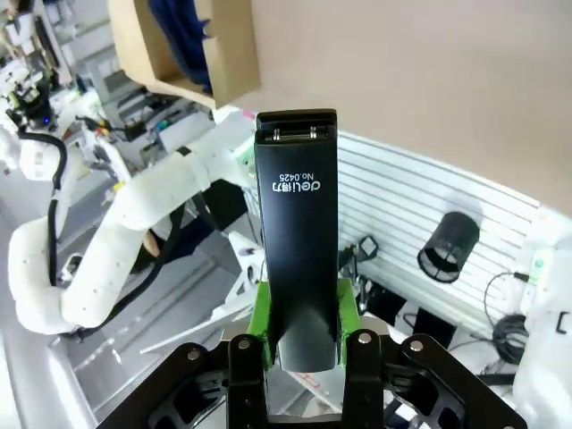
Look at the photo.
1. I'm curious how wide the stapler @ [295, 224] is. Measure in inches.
1.0 inches.
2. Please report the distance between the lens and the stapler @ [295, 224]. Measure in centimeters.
11.3 centimeters.
